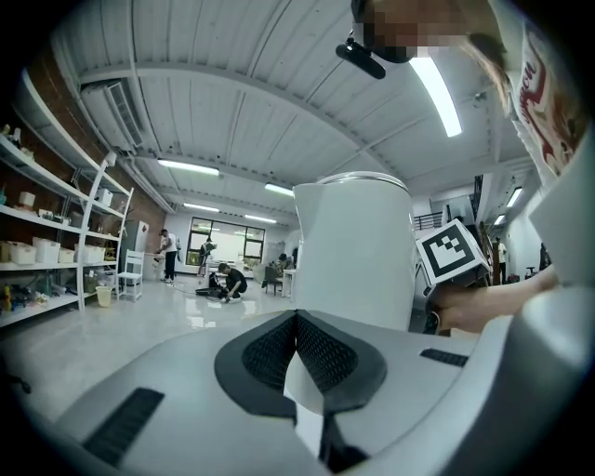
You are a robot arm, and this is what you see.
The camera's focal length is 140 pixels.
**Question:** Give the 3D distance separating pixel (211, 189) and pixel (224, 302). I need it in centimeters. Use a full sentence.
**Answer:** Measured point to point, pixel (211, 189) and pixel (224, 302) are 328 centimeters apart.

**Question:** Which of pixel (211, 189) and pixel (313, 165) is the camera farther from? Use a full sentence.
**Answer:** Out of pixel (211, 189) and pixel (313, 165), the one further from the camera is pixel (211, 189).

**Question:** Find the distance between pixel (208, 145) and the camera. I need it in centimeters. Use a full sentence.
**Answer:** The distance from the camera to pixel (208, 145) is 210 centimeters.

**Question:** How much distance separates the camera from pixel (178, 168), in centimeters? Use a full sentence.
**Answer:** The depth at pixel (178, 168) is 267 centimeters.

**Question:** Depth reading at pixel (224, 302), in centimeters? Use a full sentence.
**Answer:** The picture puts pixel (224, 302) at a depth of 275 centimeters.

